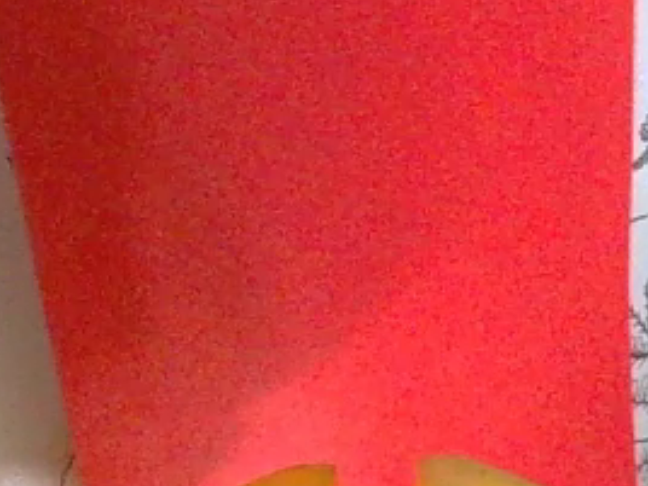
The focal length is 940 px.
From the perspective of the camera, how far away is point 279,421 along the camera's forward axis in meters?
0.106

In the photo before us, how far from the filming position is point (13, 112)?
0.273 ft

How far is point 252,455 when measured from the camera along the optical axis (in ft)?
0.354

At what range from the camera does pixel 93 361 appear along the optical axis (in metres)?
0.097

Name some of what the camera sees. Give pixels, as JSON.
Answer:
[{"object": "sheet", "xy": [305, 136]}]

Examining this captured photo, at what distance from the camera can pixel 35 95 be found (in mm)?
83
